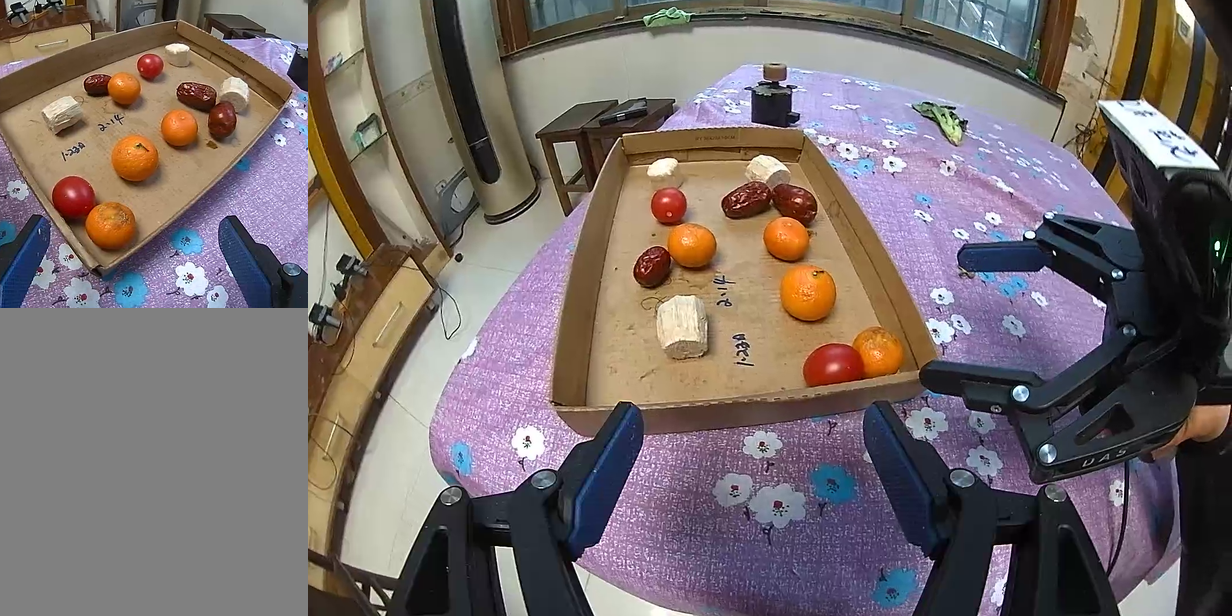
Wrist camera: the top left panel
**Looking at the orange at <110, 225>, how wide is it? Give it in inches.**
1.3 inches.

